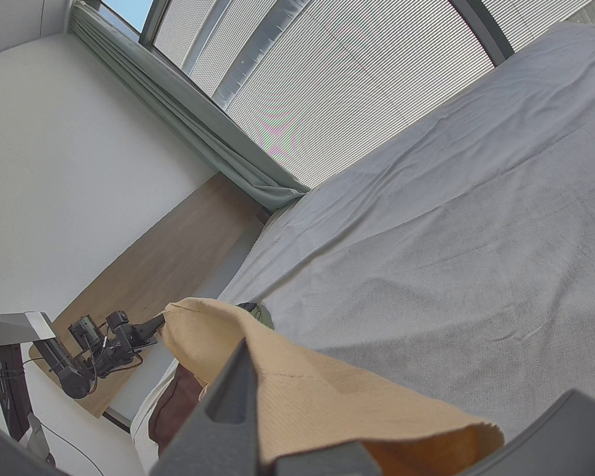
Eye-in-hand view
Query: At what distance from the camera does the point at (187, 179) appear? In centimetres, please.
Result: 127.9
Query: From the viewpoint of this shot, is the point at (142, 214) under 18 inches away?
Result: Nope.
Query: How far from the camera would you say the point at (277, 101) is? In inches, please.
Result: 43.5
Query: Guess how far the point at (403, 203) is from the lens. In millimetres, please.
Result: 550
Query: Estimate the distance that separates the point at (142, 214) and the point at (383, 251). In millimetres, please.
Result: 1143
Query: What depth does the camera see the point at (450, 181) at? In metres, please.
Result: 0.461
